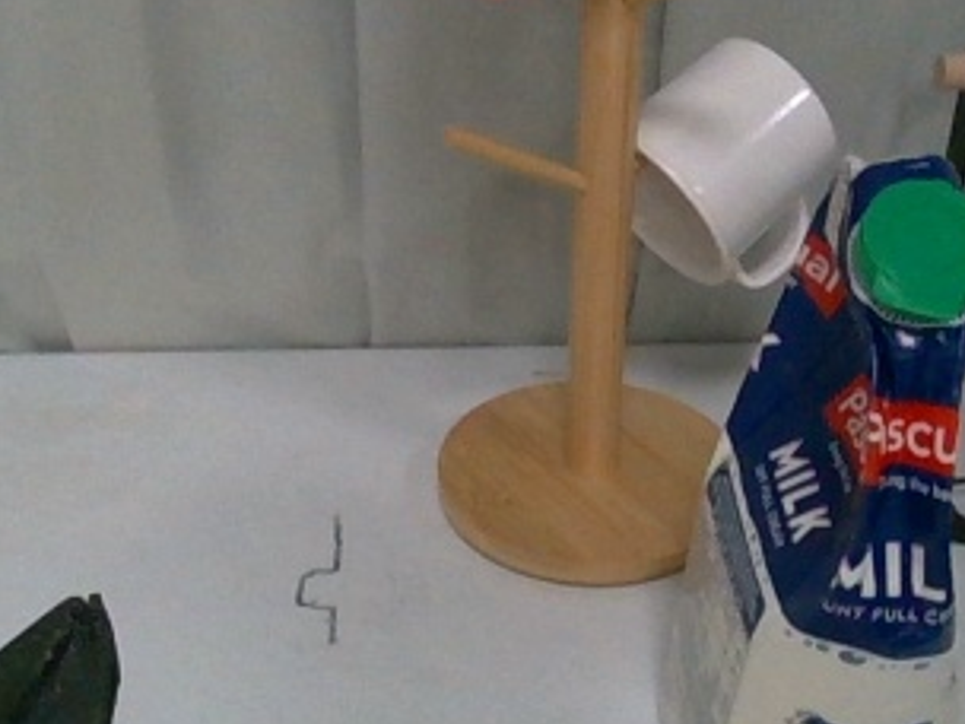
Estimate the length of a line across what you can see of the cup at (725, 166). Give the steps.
Physical span ≈ 8.7 cm
Edges: (678, 268), (778, 56)
Apparent span = √((778 - 678)² + (268 - 56)²) = 234 px
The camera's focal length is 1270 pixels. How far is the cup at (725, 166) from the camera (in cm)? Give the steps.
Distance from the camera = focal length × physical span / apparent span = 1270 × 8.7 / 234 = 47.2 cm
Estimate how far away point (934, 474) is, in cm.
28.1
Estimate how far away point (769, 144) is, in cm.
45.3
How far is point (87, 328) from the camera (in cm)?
60.1
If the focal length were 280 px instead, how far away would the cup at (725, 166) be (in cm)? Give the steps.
Distance from the camera = focal length × physical span / apparent span = 280 × 8.7 / 234 = 10.4 cm
